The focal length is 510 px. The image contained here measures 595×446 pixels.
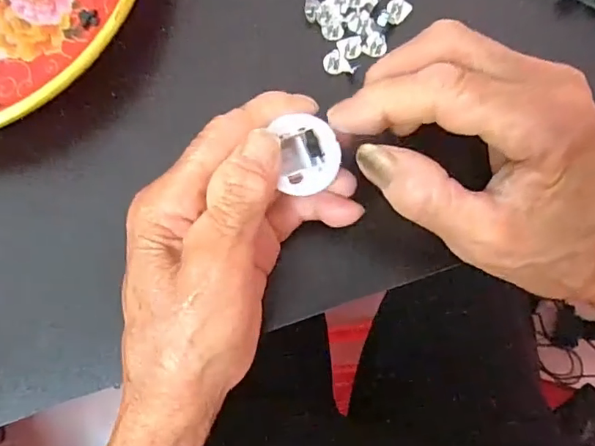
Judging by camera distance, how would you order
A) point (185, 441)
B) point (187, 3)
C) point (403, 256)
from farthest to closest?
point (187, 3) > point (403, 256) > point (185, 441)

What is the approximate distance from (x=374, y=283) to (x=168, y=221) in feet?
0.363

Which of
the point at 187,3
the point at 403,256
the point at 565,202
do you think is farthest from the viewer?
the point at 187,3

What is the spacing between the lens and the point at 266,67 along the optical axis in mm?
328

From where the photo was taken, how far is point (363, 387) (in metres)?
0.503

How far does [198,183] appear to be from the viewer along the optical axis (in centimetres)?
19.4

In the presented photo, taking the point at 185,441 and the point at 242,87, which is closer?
the point at 185,441

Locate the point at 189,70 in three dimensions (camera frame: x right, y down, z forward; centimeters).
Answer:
(-6.7, -9.5, 32.4)

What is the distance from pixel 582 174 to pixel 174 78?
0.241 m

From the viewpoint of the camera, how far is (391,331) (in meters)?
0.513

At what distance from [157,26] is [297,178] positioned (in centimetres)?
16.4

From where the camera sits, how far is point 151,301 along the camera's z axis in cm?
18.3

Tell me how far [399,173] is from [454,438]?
0.400 meters

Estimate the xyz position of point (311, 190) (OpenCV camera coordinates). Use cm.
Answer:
(0.6, -1.3, 20.7)

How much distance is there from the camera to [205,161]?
0.197 meters

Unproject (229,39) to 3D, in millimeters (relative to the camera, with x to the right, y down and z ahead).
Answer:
(-42, -113, 320)

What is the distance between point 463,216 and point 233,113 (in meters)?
0.097

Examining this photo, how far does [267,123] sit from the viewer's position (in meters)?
0.206

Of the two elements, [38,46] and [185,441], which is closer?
[185,441]

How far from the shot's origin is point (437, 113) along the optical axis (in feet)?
0.582

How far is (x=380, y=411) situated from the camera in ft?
1.643

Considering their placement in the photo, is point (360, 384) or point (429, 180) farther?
point (360, 384)

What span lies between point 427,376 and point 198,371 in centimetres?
38.1
